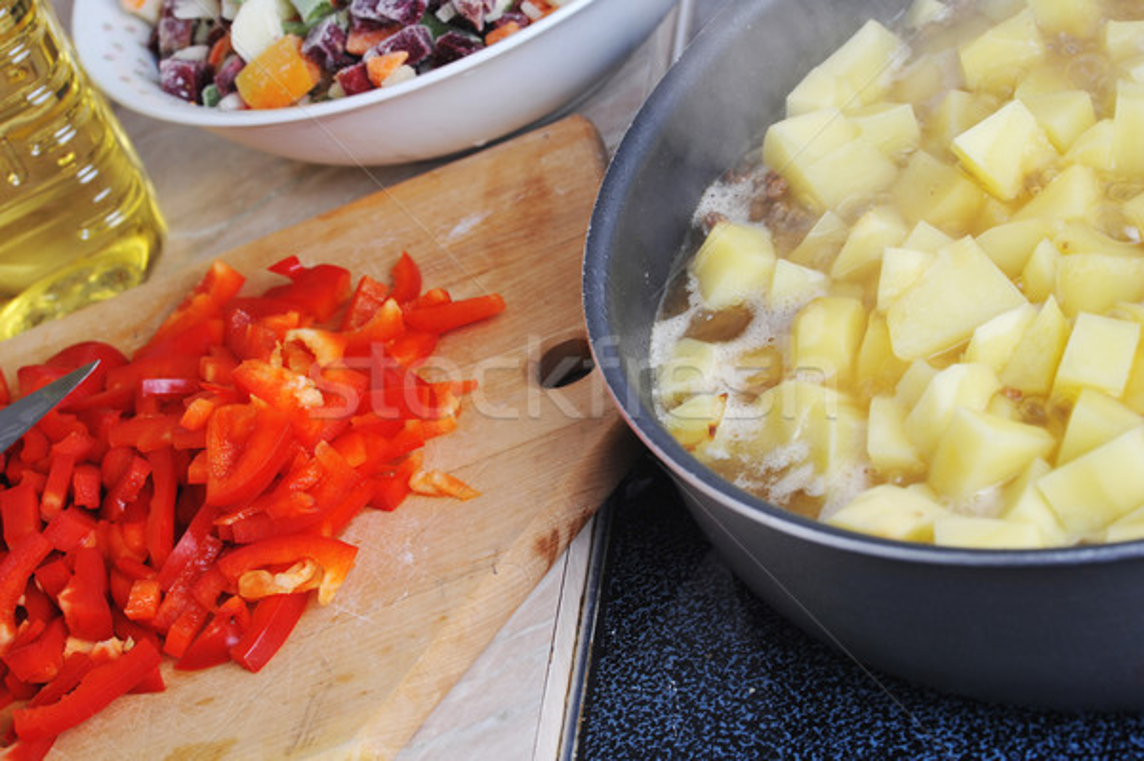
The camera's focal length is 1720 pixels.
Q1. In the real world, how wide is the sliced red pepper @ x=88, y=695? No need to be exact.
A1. 0.01 metres.

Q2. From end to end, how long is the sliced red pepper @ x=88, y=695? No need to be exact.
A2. 0.05 metres.

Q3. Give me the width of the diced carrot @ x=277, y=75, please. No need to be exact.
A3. 0.02 metres.

